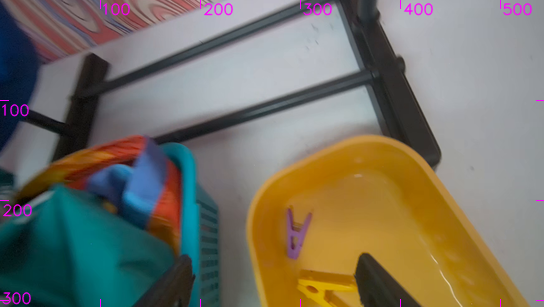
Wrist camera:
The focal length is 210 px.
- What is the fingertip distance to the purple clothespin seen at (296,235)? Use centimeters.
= 15.3
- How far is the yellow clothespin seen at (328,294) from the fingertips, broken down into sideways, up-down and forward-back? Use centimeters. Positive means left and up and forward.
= [-5.4, -13.1, +6.6]
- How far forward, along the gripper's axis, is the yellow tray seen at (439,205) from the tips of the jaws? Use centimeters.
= 7.5
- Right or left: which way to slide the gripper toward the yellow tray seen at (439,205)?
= right
